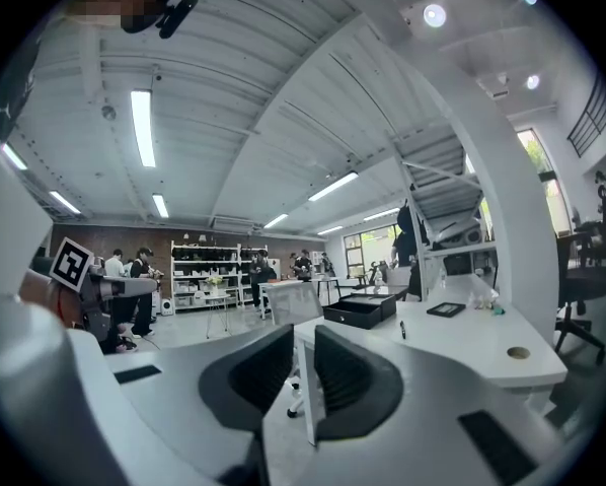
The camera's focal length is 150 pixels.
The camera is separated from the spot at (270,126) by 1.85 m.
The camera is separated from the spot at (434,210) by 1.23 m.
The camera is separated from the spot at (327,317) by 0.65 m.
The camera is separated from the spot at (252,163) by 2.58 m.
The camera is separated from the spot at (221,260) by 4.39 m.
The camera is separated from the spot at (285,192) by 3.69 m.
